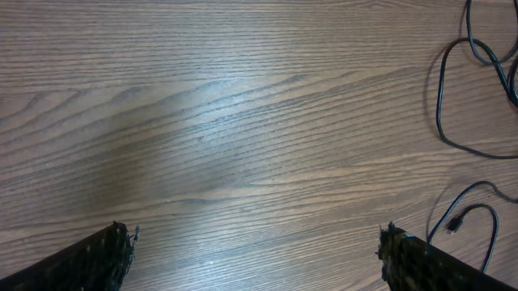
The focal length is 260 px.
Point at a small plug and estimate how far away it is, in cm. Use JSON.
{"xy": [454, 225], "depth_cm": 40.4}
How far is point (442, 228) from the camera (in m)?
0.40
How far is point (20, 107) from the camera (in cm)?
24.0
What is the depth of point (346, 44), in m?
0.33
